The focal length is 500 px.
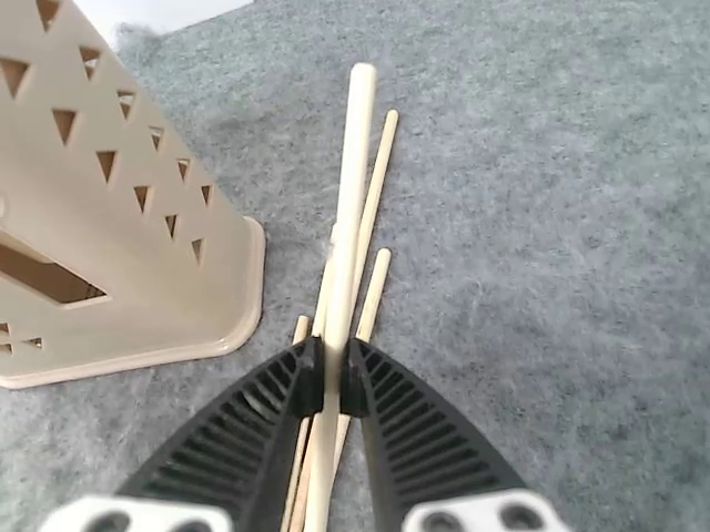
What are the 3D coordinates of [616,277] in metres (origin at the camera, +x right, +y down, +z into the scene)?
(0.092, 0.004, 0.185)

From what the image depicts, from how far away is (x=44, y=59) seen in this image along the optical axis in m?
0.13

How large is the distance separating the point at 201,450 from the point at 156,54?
358 mm

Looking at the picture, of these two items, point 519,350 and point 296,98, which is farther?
point 296,98

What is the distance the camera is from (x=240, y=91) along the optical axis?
0.31m

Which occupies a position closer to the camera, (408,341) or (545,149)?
(408,341)

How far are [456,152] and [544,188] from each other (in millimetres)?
46

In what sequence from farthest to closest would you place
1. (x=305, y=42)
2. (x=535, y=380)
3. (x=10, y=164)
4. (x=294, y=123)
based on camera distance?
1. (x=305, y=42)
2. (x=294, y=123)
3. (x=535, y=380)
4. (x=10, y=164)

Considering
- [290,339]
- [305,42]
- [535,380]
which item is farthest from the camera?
[305,42]

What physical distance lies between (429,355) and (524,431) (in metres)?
0.04

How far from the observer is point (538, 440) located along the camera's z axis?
0.550ft

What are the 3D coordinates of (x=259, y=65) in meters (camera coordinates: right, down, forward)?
(-0.069, -0.129, 0.321)

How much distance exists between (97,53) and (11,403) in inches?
7.01

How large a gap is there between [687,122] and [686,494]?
0.15 metres

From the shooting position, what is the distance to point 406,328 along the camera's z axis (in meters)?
0.20

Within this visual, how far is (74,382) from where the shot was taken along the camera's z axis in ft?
0.77

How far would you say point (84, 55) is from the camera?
14.8 centimetres

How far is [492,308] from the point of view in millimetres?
193

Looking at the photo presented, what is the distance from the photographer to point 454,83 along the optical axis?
0.26 metres

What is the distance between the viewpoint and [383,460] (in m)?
0.09

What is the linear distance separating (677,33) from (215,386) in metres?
0.27

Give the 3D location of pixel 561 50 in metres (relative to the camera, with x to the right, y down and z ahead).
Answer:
(0.098, -0.108, 0.251)

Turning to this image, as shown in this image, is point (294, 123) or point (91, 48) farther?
point (294, 123)
